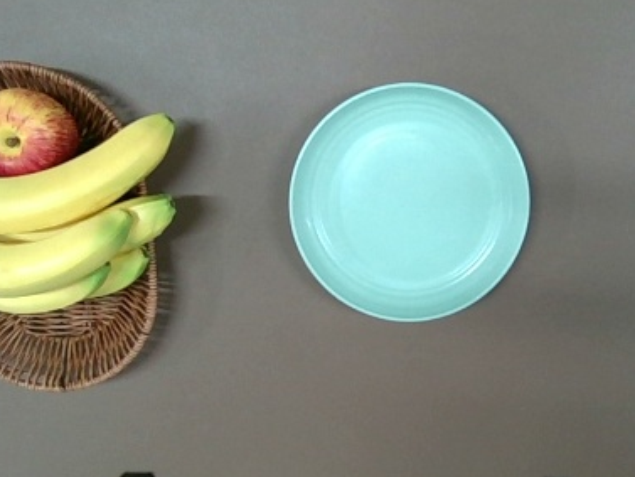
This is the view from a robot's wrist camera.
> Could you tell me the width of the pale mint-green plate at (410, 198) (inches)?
7.9 inches
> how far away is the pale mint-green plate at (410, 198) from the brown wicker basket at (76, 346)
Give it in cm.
33.1 centimetres
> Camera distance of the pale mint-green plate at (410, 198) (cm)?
56.2 centimetres
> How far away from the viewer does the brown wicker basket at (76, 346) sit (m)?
0.591 metres
